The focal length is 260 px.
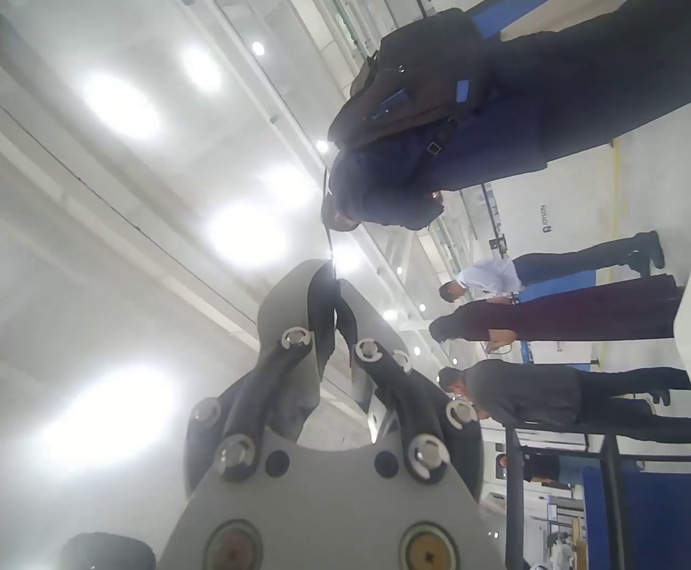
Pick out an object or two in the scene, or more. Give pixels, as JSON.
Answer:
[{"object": "thin black zip tie", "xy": [326, 216]}]

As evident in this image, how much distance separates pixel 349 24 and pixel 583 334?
5.695m

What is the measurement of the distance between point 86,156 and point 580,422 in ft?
17.328

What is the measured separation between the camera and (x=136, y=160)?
3.306 metres

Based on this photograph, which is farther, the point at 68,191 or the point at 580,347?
the point at 580,347

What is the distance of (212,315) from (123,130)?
276.0 centimetres

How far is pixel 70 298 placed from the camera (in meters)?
2.891

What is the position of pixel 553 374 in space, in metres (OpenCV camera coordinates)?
(1.281, 0.524, 1.445)

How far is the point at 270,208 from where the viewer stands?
4.490 meters

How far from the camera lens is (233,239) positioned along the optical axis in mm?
4215

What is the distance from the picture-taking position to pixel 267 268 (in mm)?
4579

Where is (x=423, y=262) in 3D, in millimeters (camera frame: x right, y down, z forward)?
(2082, -539, 6049)

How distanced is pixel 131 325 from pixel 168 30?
3992mm

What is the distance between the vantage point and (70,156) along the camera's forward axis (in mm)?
2871

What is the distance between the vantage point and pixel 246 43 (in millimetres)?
3654

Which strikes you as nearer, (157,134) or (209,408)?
(209,408)

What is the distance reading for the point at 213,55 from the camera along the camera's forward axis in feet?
11.582

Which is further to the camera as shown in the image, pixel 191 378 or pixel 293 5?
pixel 293 5
